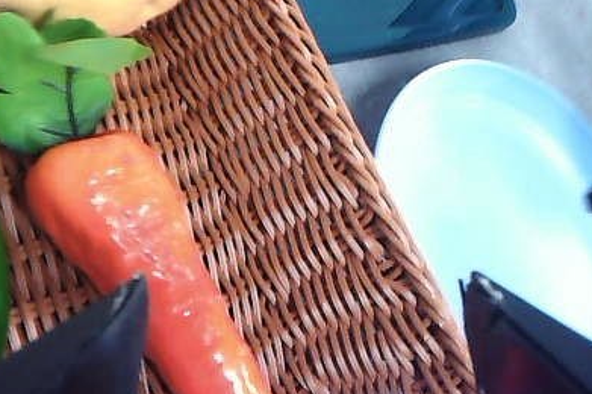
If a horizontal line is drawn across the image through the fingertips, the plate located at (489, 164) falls above it.
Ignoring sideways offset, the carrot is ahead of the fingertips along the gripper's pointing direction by 81 millimetres.
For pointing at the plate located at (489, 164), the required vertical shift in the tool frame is down.
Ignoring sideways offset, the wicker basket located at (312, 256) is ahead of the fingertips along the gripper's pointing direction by 116 millimetres.
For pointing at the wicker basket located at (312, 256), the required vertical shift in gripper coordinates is down.
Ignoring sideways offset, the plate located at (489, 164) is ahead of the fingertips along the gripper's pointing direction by 256 millimetres.
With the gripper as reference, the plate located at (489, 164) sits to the right.
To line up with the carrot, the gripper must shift left.
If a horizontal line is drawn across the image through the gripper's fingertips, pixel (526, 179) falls above it.
